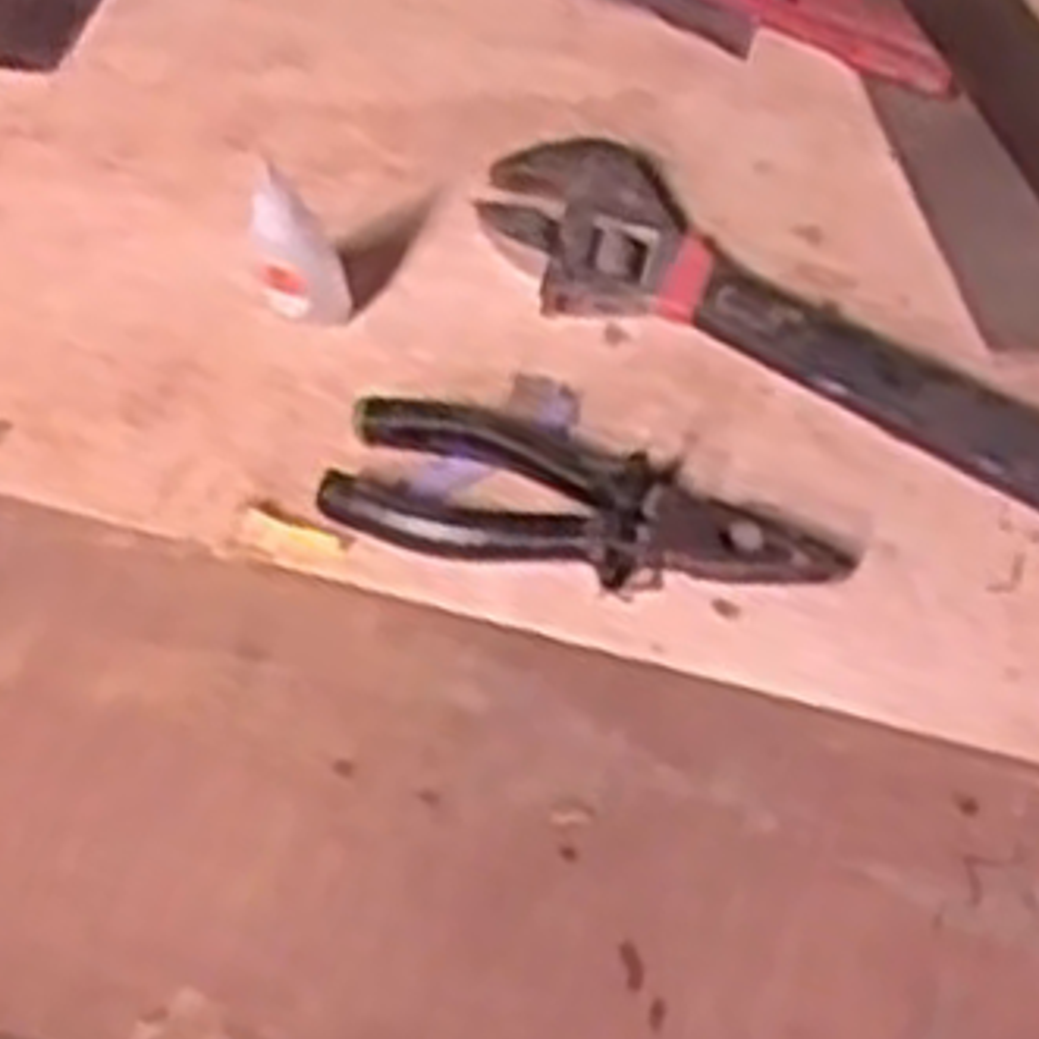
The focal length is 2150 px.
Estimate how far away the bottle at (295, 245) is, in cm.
77.4
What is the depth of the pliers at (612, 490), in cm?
74.4
